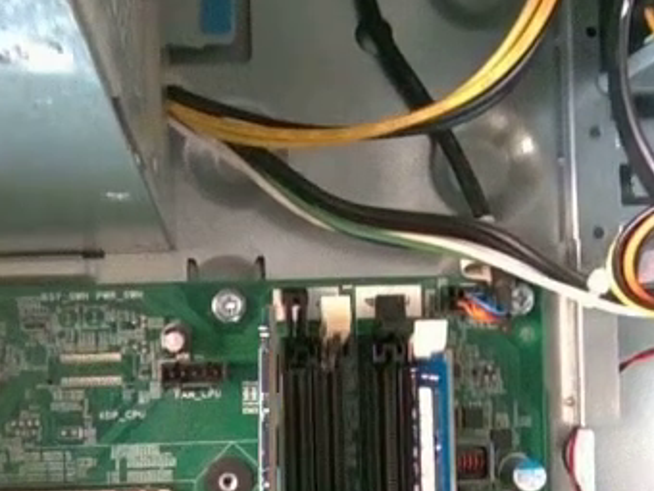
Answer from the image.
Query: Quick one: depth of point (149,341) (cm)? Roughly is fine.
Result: Point (149,341) has a depth from the camera of 18 centimetres.
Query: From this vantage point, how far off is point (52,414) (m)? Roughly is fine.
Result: Point (52,414) lies at roughly 0.18 metres from the camera.
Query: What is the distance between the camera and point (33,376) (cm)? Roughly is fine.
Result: From where the picture was taken, point (33,376) is about 18 centimetres away.
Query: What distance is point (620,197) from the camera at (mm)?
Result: In this image, the depth of point (620,197) is roughly 211 millimetres.
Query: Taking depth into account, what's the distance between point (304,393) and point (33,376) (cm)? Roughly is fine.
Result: Going straight from point (304,393) to point (33,376) covers 7 centimetres.
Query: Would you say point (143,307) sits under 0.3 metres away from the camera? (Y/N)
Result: Y.
